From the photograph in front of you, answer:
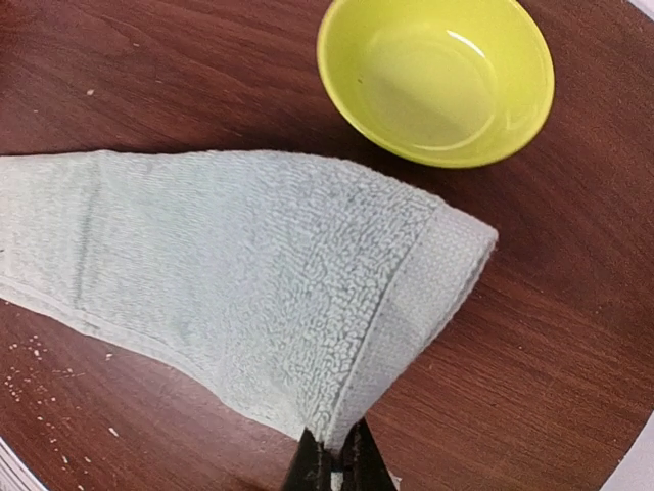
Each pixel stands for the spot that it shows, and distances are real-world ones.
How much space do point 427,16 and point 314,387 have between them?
190 mm

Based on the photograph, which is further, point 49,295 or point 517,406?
point 49,295

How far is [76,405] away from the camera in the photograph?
0.22m

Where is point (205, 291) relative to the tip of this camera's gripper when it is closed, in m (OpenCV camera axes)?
(-0.074, -0.027, 0.097)

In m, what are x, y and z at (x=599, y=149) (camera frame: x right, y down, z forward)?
(0.174, -0.061, 0.174)

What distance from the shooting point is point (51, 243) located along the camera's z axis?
211 mm

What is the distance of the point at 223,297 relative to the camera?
18.2cm

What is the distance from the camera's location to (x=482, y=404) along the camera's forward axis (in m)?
0.18

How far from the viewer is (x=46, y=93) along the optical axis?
0.22 meters

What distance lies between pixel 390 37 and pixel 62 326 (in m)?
0.31

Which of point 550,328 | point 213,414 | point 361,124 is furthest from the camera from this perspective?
point 213,414

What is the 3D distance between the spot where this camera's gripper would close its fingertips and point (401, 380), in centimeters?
10.6

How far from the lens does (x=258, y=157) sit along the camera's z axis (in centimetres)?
17.4

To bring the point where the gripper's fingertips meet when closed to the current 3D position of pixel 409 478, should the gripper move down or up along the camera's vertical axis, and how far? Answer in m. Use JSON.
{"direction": "down", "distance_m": 0.099}

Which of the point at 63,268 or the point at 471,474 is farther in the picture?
the point at 63,268

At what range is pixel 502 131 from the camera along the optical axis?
0.15 meters

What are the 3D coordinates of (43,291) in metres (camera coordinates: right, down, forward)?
(-0.236, 0.039, 0.213)

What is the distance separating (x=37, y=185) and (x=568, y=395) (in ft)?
1.43

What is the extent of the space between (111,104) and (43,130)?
3.50 inches

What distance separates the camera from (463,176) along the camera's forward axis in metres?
0.18

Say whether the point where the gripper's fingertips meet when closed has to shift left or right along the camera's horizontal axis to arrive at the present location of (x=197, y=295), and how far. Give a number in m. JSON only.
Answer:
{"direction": "left", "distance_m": 0.081}

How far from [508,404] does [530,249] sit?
0.319 ft

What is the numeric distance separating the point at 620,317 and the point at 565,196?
0.09 meters

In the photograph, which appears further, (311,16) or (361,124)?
(311,16)

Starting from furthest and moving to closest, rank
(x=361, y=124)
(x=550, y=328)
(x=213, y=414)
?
(x=213, y=414)
(x=550, y=328)
(x=361, y=124)

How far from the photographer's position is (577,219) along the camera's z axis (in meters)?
0.18

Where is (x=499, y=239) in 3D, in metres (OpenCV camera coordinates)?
(0.095, -0.002, 0.182)
